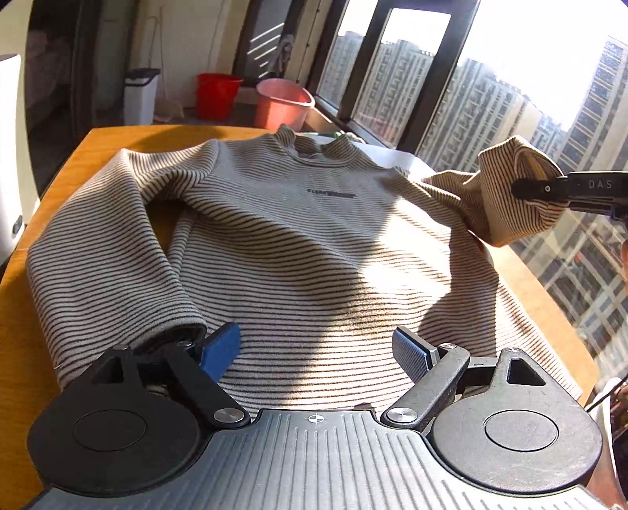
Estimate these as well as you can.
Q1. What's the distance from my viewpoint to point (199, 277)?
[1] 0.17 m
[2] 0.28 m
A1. 1

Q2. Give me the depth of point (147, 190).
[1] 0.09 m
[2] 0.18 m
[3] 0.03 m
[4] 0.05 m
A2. 2

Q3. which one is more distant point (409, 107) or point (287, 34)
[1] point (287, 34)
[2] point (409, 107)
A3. 1

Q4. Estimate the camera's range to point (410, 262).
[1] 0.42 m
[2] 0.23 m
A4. 2

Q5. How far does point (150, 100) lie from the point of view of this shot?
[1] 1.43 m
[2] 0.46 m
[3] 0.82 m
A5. 1

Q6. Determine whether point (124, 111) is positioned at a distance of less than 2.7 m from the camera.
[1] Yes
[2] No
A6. 1

